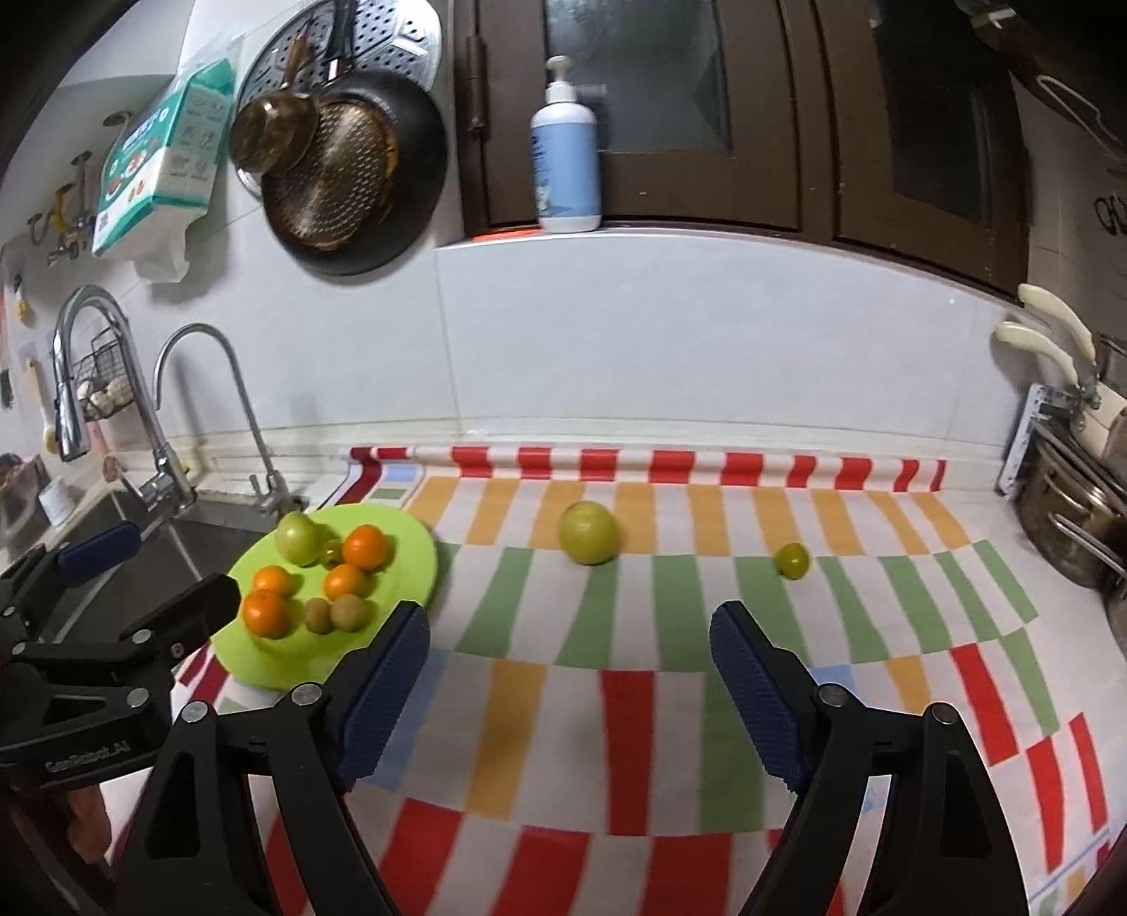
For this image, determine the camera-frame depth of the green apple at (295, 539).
around 32.8 cm
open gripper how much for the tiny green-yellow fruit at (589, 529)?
around 4.7 cm
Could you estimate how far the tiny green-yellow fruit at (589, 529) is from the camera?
around 33.2 cm
